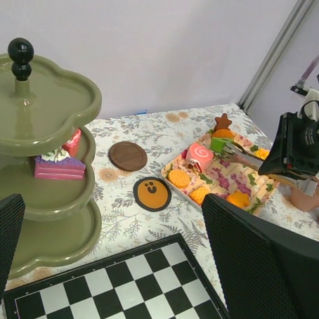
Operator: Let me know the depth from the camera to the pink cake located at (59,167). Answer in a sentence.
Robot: By my estimate, the pink cake located at (59,167) is 41.6 centimeters from the camera.
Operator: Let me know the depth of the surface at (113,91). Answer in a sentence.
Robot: By my estimate, the surface at (113,91) is 72.8 centimeters from the camera.
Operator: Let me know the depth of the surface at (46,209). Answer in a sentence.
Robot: By my estimate, the surface at (46,209) is 37.8 centimeters from the camera.
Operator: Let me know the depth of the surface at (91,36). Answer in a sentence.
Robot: By my estimate, the surface at (91,36) is 59.1 centimeters from the camera.
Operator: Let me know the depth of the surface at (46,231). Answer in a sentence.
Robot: By my estimate, the surface at (46,231) is 50.8 centimeters from the camera.
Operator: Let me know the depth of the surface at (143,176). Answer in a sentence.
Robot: By my estimate, the surface at (143,176) is 66.8 centimeters from the camera.
